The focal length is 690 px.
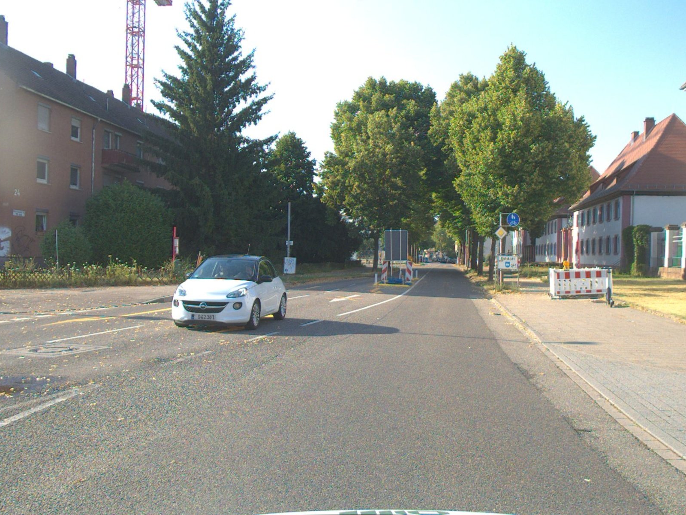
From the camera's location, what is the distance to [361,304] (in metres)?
22.2

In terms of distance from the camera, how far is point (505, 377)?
940 cm

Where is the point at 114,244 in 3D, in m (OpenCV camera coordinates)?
(-12.62, -0.67, 38.57)

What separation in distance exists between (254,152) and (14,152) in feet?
49.1

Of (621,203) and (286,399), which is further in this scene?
(621,203)

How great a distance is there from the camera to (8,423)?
6218mm

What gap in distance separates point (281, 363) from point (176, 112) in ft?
123

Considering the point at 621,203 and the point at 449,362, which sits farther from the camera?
the point at 621,203

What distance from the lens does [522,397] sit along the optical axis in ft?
26.7

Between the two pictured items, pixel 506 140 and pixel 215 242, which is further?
pixel 215 242

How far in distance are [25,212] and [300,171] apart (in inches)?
1280

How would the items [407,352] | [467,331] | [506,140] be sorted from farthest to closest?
[506,140]
[467,331]
[407,352]

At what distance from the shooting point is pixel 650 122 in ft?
222

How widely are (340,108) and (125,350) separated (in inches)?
2336

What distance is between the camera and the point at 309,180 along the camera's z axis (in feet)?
225

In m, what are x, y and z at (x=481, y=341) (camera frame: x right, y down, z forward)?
(2.67, 1.55, 13.31)

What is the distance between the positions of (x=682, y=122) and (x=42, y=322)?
201 feet

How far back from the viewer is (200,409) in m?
6.88

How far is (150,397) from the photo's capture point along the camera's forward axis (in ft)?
24.3

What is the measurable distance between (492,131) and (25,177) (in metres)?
24.2

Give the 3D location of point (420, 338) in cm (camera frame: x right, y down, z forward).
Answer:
(150, 150, 1346)

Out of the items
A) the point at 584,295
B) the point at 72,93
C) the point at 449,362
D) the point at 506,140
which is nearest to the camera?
the point at 449,362

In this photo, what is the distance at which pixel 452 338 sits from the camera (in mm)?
13583
